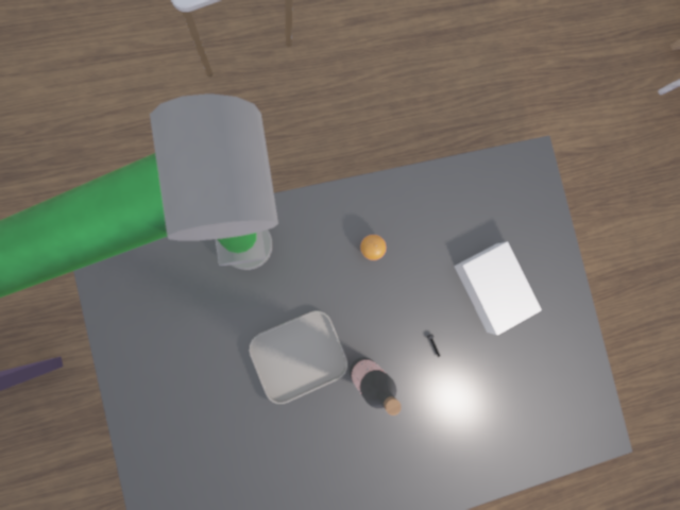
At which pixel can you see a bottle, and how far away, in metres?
(375, 385), 0.843 metres

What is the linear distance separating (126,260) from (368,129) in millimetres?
1220

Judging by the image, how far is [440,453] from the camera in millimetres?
1070

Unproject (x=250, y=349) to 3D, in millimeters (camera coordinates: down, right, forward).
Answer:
(236, -225, 1002)

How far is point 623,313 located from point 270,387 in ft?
5.936

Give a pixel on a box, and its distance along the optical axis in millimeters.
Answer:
(497, 288), 1060 millimeters

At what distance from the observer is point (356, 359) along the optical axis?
41.45 inches

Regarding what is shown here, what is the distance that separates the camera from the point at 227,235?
1.311 feet

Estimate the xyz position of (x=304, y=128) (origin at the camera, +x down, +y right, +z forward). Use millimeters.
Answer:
(-571, -160, 1795)

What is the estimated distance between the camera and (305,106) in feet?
5.911

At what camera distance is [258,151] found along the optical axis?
1.159 ft

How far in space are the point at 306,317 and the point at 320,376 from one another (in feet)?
0.519

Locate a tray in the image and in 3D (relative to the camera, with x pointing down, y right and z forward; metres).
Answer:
(298, 357), at (0.265, -0.109, 1.034)

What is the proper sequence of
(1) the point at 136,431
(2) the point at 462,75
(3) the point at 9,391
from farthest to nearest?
(2) the point at 462,75 → (3) the point at 9,391 → (1) the point at 136,431

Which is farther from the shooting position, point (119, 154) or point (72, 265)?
point (119, 154)

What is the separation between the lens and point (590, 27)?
6.627ft

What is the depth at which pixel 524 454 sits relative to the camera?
110.0 centimetres

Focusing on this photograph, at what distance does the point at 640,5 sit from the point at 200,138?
269.1cm

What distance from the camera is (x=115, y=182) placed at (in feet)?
1.176

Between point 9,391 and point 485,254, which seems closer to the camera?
point 485,254
